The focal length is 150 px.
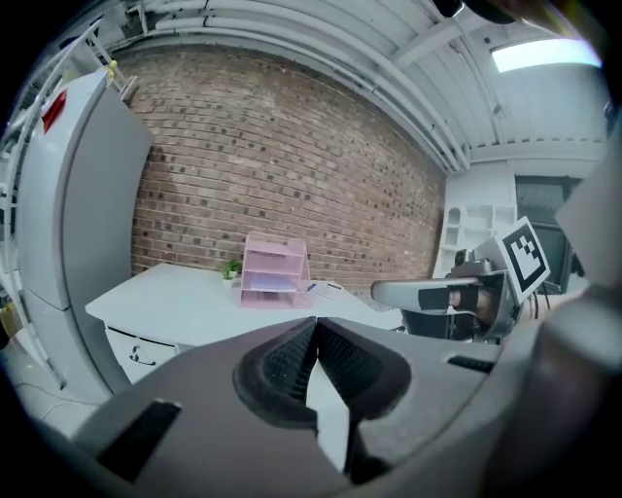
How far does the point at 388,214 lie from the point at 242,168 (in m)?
1.306

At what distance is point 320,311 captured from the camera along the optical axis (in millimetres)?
630

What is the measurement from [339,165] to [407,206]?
3.210ft

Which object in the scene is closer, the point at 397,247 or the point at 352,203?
the point at 352,203

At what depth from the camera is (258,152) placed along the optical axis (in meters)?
0.800

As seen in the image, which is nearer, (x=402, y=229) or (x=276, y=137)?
(x=276, y=137)

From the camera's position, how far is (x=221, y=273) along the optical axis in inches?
31.01

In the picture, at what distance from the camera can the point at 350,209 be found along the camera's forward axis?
1140 mm

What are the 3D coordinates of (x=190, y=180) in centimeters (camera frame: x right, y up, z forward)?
(-71.4, 38.7, 67.1)

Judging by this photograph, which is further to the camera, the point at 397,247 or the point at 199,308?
the point at 397,247

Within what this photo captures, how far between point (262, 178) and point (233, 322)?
80.1cm

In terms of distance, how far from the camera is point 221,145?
703 mm

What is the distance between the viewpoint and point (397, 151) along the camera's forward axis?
4.225 feet

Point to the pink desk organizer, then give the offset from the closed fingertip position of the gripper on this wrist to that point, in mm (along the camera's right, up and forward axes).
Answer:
(274, 283), offset (-170, -106, 493)

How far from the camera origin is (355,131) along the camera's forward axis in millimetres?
1052

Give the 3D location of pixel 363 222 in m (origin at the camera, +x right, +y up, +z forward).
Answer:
(0.443, 0.207, 1.217)

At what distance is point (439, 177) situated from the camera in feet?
5.826

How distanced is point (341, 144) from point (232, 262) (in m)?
1.180
